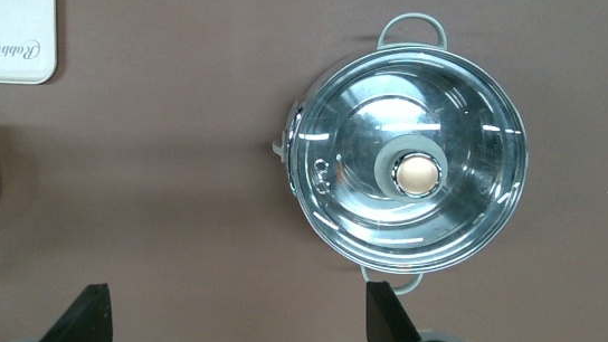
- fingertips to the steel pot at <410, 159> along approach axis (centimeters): 24.0
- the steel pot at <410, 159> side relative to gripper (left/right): right
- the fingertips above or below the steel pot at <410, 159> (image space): below
